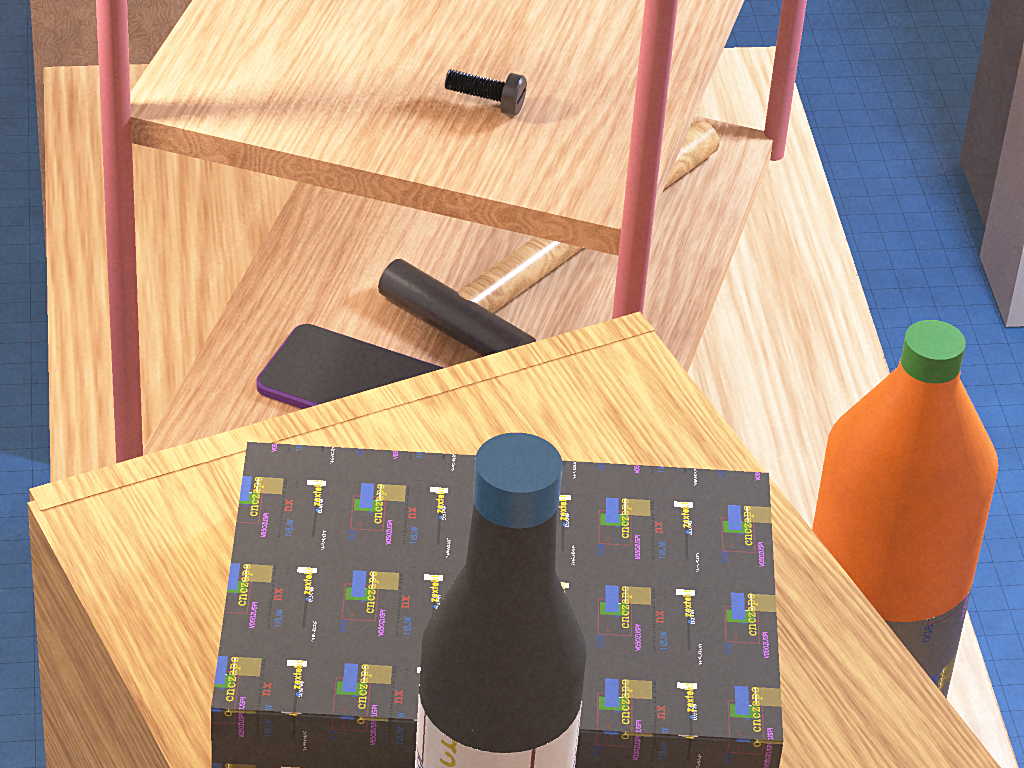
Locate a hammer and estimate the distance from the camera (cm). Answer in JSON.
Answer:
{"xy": [505, 276], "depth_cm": 192.3}

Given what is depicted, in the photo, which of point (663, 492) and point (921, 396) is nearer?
point (663, 492)

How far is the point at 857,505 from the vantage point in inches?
59.75

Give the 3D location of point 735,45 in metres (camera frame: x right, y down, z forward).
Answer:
(0.241, -0.365, 3.239)

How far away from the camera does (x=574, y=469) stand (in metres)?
1.31

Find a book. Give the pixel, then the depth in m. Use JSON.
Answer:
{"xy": [398, 546], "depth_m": 1.270}

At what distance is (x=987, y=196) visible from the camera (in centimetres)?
301.0

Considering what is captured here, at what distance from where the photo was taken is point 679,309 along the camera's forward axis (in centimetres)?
194.6

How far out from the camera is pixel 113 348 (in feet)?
5.69

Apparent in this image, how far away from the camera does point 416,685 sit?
1212 mm

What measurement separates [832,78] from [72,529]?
2000 mm

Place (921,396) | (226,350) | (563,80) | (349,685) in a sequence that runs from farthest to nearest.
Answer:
(226,350) > (563,80) > (921,396) > (349,685)

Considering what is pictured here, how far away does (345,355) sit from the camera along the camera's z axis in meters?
1.88

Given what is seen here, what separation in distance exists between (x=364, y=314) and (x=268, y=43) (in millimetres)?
286

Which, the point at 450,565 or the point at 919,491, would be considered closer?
the point at 450,565

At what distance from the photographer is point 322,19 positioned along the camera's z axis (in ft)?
5.59

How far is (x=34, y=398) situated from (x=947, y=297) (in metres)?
0.89

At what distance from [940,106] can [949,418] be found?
1726 millimetres

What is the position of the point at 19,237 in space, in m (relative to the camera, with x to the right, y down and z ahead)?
(-0.481, -0.143, 2.931)
